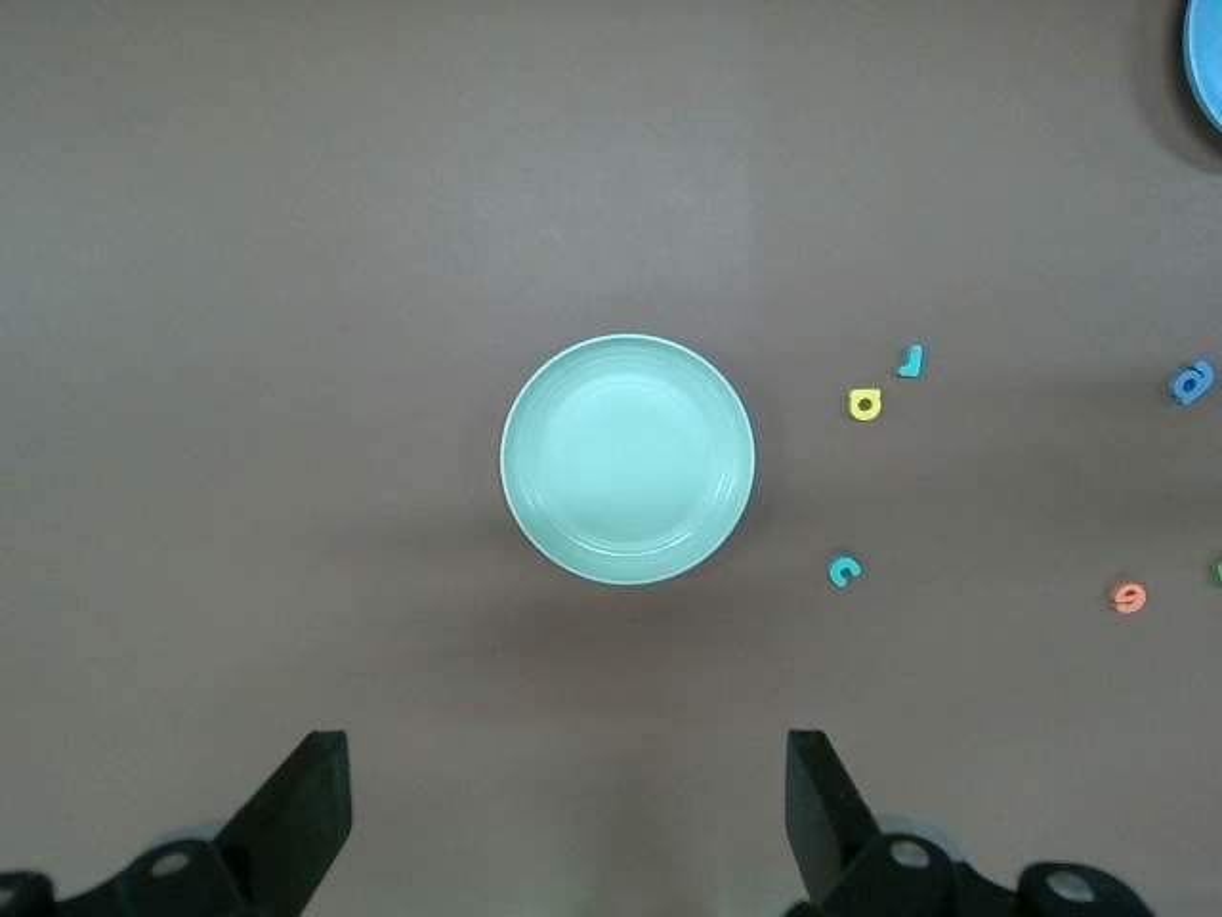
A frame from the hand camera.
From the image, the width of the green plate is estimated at 8 in.
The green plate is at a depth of 23 in.
